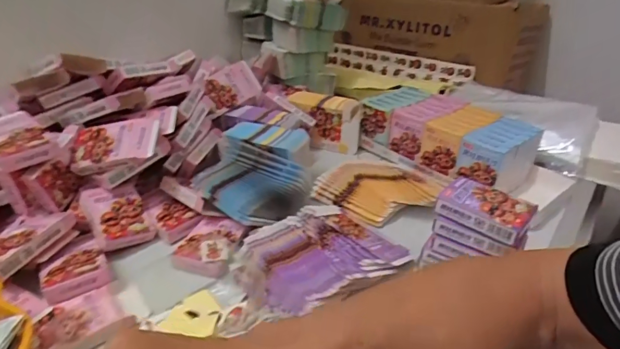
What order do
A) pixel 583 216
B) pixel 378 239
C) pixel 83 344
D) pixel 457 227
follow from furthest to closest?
pixel 583 216 → pixel 378 239 → pixel 457 227 → pixel 83 344

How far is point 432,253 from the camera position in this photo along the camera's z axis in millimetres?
490

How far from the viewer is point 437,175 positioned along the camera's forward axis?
0.693 m

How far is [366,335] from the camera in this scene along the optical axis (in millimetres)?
267

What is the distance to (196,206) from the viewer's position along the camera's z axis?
0.573 m

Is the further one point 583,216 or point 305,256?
point 583,216

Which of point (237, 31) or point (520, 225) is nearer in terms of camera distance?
point (520, 225)

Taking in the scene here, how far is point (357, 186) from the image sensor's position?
0.654 meters

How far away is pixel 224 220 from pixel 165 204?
10.7cm

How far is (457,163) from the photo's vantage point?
656 millimetres

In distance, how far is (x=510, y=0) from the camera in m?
1.025

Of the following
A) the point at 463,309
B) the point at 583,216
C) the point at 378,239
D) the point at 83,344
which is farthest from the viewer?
the point at 583,216

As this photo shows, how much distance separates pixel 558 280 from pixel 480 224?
0.146 m

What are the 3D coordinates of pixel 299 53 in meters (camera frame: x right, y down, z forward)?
(-0.022, -0.264, 0.913)

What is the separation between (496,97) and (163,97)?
67.8 cm

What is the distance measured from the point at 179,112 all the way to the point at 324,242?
29.7 cm

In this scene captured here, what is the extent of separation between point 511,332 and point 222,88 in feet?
2.007

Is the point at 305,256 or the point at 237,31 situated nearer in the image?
the point at 305,256

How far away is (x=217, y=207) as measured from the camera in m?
0.569

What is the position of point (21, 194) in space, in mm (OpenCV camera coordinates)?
(-367, 25, 529)

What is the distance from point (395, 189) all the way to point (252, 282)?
0.872 ft

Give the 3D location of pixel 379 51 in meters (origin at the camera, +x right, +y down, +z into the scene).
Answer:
(0.201, -0.357, 1.205)

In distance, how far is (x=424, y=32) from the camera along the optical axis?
1.161m
